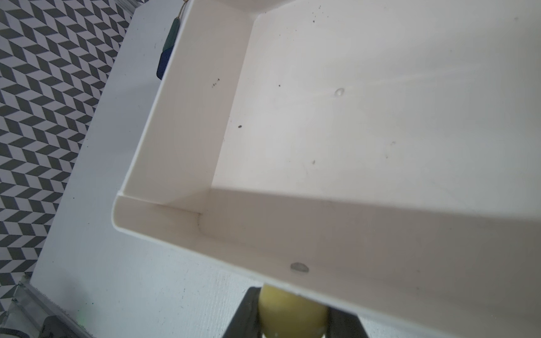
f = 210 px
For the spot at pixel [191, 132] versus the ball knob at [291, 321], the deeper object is the spot at pixel [191, 132].
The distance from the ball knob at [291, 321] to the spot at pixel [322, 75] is 12.7 centimeters.
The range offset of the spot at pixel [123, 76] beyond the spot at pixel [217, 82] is 36.0 centimeters.
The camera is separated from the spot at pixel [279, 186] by 13.1 centimeters.
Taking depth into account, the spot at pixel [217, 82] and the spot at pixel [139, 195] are 9.2 centimeters apart.
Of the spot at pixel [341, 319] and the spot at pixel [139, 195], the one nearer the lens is the spot at pixel [341, 319].
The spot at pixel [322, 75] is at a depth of 13.6 centimeters.
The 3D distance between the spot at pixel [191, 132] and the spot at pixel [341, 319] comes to 13.4 centimeters.
